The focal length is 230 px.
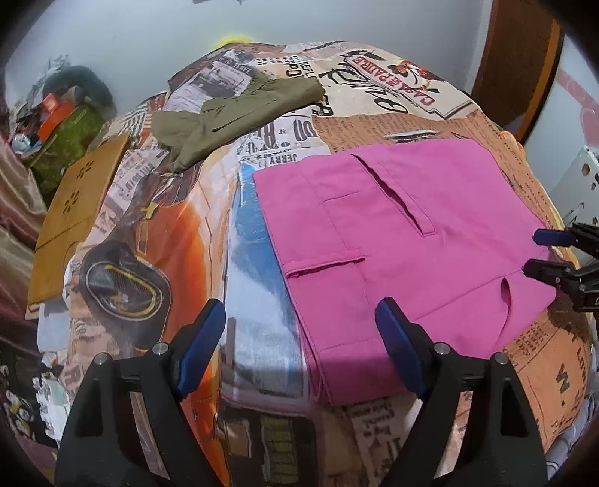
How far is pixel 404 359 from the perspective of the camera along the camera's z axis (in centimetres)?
7.5

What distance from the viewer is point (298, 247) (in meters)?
0.14

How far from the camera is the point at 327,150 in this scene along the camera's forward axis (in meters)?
0.26

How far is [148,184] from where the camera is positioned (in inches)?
11.64

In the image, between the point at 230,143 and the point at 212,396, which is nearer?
the point at 212,396

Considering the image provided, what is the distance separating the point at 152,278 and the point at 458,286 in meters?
0.27

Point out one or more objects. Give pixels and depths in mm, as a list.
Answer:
- olive garment [239,112]: 333 mm
- printed bedspread [209,239]: 205 mm

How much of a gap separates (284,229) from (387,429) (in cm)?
13.5

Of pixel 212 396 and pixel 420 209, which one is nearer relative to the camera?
pixel 212 396

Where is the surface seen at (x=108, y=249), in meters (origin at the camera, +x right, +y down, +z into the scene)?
(-0.236, 0.010, 0.209)

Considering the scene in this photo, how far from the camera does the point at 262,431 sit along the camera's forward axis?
9.2cm

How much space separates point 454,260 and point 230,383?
6.41 inches

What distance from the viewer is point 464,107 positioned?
343 mm

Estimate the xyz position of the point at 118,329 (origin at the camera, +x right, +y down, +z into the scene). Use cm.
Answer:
(-19.4, 9.3, 17.3)

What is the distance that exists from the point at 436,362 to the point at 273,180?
0.17 meters

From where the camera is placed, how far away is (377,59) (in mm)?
436

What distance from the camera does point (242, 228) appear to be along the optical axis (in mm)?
182

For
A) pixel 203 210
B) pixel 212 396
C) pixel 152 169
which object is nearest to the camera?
pixel 212 396
